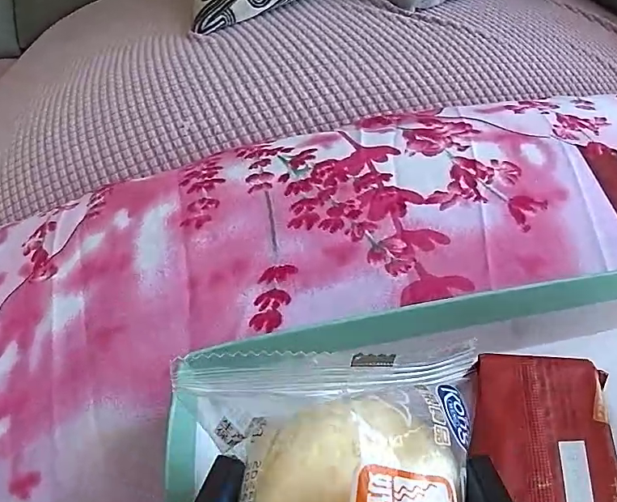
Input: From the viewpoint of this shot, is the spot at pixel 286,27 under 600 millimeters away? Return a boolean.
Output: true
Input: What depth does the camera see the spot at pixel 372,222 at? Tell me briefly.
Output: 218 millimeters from the camera.
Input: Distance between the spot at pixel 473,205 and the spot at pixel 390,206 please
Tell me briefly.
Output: 38 millimeters
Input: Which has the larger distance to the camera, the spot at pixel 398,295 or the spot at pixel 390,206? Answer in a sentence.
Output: The spot at pixel 390,206 lies farther out.
